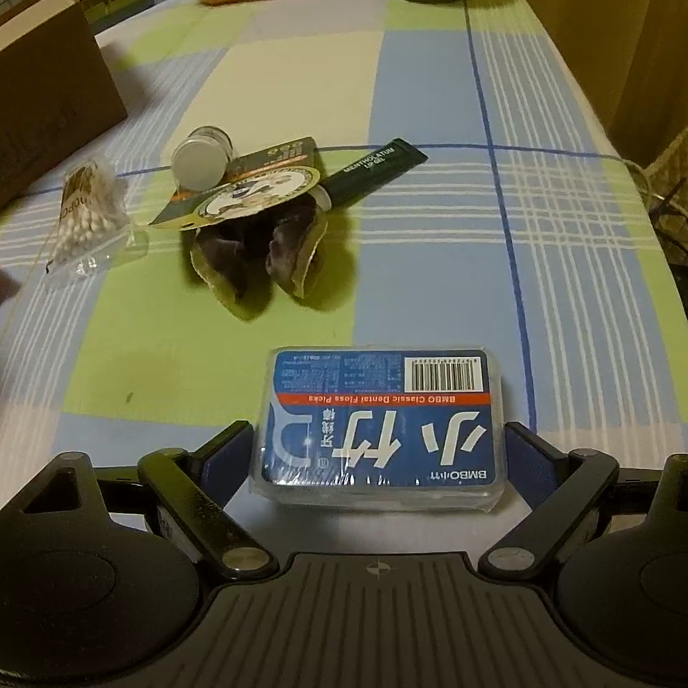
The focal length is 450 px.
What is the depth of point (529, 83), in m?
0.299
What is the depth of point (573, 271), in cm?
21.4
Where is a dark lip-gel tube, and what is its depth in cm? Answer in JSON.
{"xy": [383, 164], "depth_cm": 25.2}
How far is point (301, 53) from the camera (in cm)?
33.7
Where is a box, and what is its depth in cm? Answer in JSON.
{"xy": [27, 91], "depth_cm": 23.0}
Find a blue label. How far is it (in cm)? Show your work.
Location: (350, 419)
Edges: (267, 419), (492, 420)
Span in the image = sqrt((492 - 267)^2 + (420 - 419)^2) = 225 px
Physical span ≈ 6.7 cm
Depth = focal length * physical span / span in the image = 450 * 6.7 / 225 = 13.4 cm
